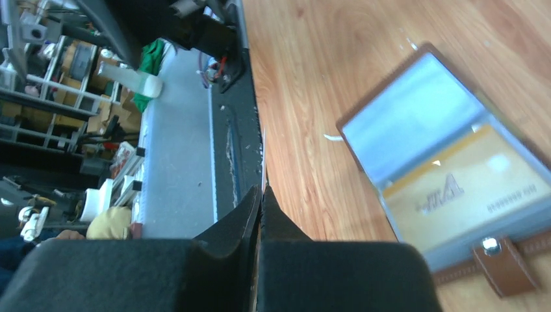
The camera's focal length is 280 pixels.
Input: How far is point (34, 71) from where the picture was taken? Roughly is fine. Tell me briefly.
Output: Depth: 3.6 m.
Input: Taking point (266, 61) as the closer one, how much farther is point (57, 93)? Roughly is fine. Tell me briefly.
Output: That's about 3.3 m.
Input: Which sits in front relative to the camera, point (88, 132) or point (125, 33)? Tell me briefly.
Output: Pretty sure it's point (125, 33).
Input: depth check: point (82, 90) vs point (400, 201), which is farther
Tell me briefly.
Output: Point (82, 90) is the farther one.
